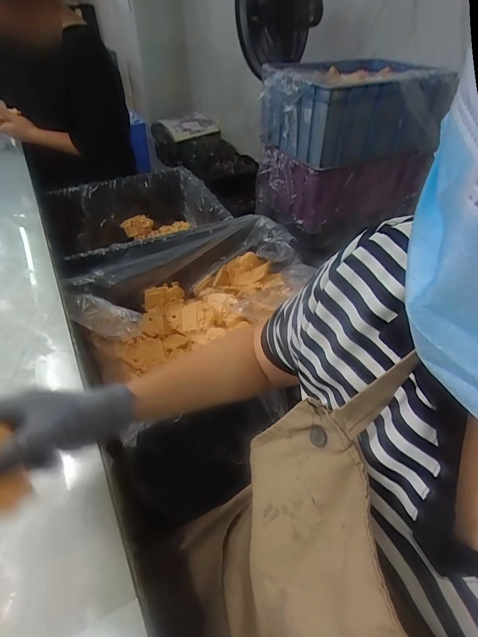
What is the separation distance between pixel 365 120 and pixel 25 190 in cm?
105.1

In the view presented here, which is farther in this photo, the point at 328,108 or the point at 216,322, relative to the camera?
the point at 328,108

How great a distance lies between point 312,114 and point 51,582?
4.255ft

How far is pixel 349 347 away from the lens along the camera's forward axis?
255mm

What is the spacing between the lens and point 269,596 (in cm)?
25.0

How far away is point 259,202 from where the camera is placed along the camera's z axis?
4.822 ft

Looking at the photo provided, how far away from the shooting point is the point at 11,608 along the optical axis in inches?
11.89

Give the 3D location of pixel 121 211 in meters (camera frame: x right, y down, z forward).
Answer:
(-0.388, -0.353, 1.200)

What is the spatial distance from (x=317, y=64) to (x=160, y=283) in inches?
45.53

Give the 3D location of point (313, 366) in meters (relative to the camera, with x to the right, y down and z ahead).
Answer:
(0.057, 0.037, 0.280)

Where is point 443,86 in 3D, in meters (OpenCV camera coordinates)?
(0.689, -0.780, 1.225)

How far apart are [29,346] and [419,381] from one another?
0.519 meters

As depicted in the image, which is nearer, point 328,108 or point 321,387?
point 321,387

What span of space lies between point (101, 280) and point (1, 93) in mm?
1029

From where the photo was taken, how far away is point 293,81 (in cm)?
119.9

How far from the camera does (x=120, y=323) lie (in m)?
0.679

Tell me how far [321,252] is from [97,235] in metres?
0.828

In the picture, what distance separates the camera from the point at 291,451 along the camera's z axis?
0.265 meters

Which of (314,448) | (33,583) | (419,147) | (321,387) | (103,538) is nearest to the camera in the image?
(314,448)

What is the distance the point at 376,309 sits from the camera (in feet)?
0.797

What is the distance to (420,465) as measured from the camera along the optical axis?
0.208 metres

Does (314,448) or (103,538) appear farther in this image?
(103,538)

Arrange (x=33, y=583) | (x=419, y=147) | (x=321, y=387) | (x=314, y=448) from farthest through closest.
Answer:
1. (x=419, y=147)
2. (x=33, y=583)
3. (x=321, y=387)
4. (x=314, y=448)
